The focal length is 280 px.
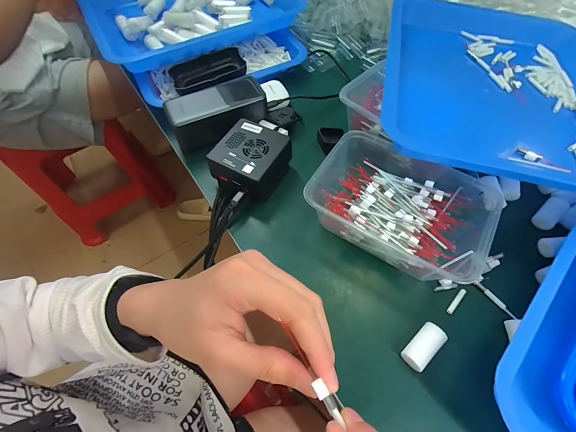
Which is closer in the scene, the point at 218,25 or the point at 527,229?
the point at 527,229

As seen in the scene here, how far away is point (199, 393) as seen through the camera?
1.216ft

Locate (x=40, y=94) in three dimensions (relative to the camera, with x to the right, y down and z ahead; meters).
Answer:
(-0.570, -0.279, 0.645)

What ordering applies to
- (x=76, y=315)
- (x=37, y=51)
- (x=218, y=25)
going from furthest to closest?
(x=37, y=51) → (x=218, y=25) → (x=76, y=315)

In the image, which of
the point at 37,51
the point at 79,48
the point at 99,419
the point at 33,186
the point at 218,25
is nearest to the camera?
the point at 99,419

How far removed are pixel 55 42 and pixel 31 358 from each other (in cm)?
77.5

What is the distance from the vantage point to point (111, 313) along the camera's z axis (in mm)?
204

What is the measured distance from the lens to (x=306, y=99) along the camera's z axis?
409mm

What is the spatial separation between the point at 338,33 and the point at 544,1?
1.087 ft

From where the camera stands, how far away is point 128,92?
2.416 ft

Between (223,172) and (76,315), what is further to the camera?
(223,172)

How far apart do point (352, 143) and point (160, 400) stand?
396mm

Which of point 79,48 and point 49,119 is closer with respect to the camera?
point 49,119

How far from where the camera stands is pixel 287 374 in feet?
0.479

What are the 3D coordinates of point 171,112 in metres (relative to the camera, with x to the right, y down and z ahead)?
(-0.148, -0.132, 0.358)

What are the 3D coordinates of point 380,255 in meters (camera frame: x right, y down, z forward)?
(0.099, 0.042, 0.299)

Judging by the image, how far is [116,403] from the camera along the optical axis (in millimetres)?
339

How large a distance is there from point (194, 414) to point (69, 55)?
86.3 cm

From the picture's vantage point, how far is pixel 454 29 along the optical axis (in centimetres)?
41.9

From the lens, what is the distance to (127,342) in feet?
0.701

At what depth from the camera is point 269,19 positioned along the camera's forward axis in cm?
45.3

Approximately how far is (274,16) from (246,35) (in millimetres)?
53

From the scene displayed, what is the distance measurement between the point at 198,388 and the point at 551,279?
413 mm
